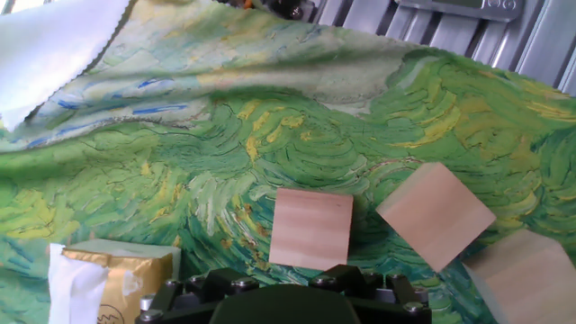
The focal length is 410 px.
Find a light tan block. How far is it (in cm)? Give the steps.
Position in the image: (433, 211)
Edges: (407, 241), (464, 185)
Size in the image = sqrt((464 - 407)^2 + (241 - 185)^2) = 80 px
Actual size: about 5.9 cm
Depth = focal length * actual size / size in the image = 410 * 5.9 / 80 = 30.2 cm
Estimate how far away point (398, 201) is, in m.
0.311
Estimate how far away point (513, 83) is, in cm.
35.8
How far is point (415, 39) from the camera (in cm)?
36.9
